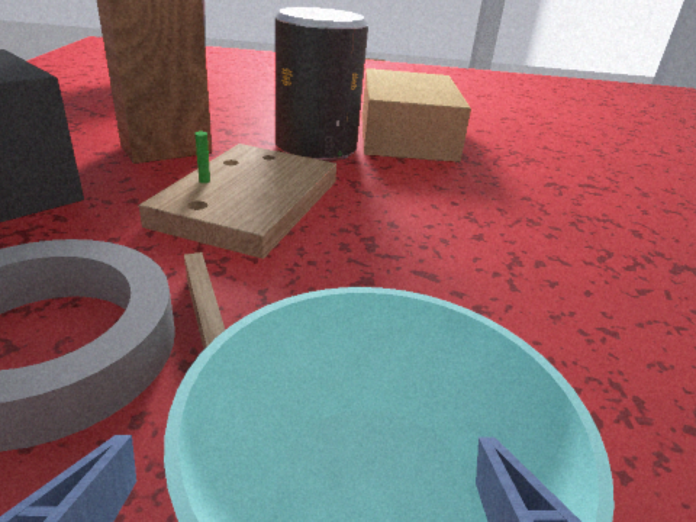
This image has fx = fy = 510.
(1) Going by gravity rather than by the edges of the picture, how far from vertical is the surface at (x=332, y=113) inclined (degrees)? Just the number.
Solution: 0
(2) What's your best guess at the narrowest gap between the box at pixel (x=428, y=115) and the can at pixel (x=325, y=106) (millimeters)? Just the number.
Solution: 6
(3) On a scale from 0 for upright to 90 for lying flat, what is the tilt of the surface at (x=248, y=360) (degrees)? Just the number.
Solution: 26
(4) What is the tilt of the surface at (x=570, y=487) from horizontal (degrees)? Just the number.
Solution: 64
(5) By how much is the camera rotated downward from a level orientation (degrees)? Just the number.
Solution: 33
